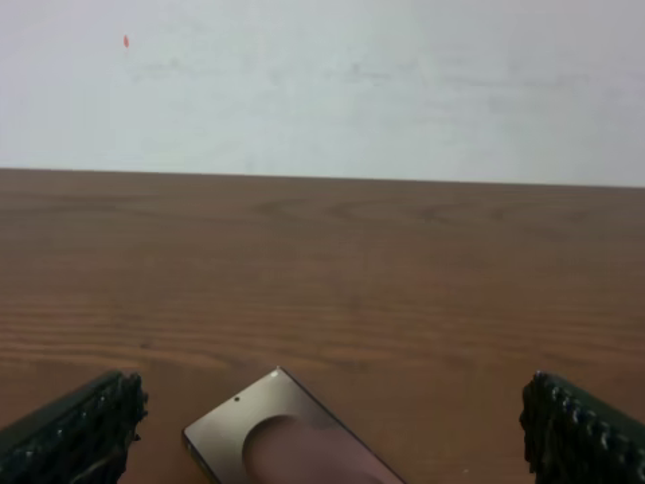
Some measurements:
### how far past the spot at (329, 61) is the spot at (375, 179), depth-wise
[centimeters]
around 8.4 centimetres

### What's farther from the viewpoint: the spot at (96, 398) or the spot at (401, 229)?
the spot at (401, 229)

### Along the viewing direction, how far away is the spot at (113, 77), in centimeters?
around 54.0 centimetres

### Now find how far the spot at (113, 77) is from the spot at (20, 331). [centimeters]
around 33.9 centimetres

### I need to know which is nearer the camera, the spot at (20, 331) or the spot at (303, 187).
the spot at (20, 331)

